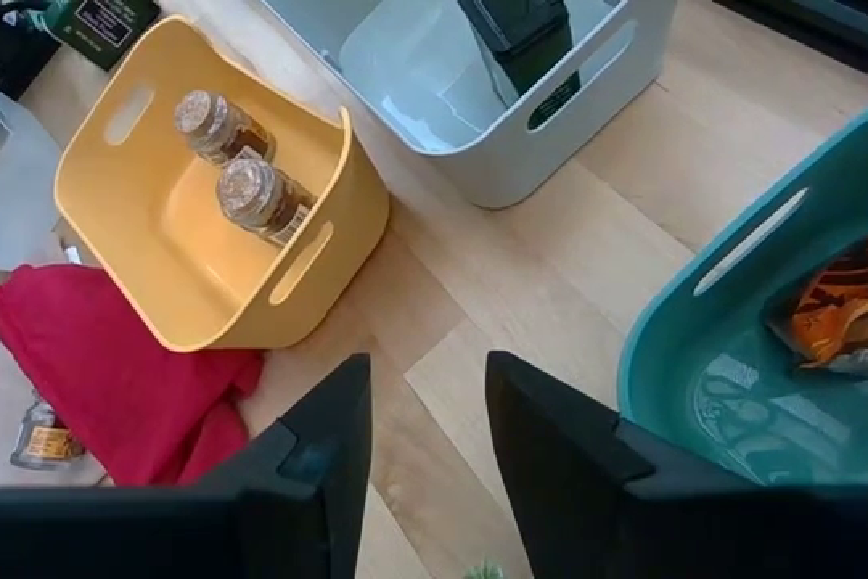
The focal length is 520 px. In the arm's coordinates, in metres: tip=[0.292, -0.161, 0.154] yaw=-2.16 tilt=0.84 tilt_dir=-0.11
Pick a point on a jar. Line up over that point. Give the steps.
Jar: at (225, 135)
Going straight down, the gripper lands at: (554, 436)
Offset right in the picture ≈ -0.167 m
Offset up in the picture ≈ 0.184 m
Picture right, in the arm's axes = (cos(yaw), sin(yaw)) = (cos(-2.16), sin(-2.16)) = (-0.556, -0.831)
Picture up, in the arm's axes = (-sin(yaw), cos(yaw)) = (0.831, -0.556)
Move = offset right · picture right + offset up · picture up = -0.167 · (-0.556, -0.831) + 0.184 · (0.831, -0.556) = (0.246, 0.036) m
Target = tip + move = (0.292, -0.161) + (0.246, 0.036) = (0.538, -0.125) m
Distance to move = √(0.246² + 0.036²) = 0.249 m
Already lined up (within 0.02 m)? 0.249 ≥ 0.02, so no
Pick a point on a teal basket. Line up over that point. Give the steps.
Teal basket: at (786, 423)
Going straight down, the gripper lands at: (554, 436)
Offset right in the picture ≈ 0.087 m
Offset up in the picture ≈ 0.001 m
Picture right, in the arm's axes = (cos(yaw), sin(yaw)) = (cos(-2.16), sin(-2.16)) = (-0.556, -0.831)
Picture up, in the arm's axes = (-sin(yaw), cos(yaw)) = (0.831, -0.556)
Move = offset right · picture right + offset up · picture up = 0.087 · (-0.556, -0.831) + 0.001 · (0.831, -0.556) = (-0.048, -0.073) m
Target = tip + move = (0.292, -0.161) + (-0.048, -0.073) = (0.244, -0.234) m
Distance to move = √((-0.048)² + (-0.073)²) = 0.087 m
Already lined up (within 0.02 m)? 0.087 ≥ 0.02, so no
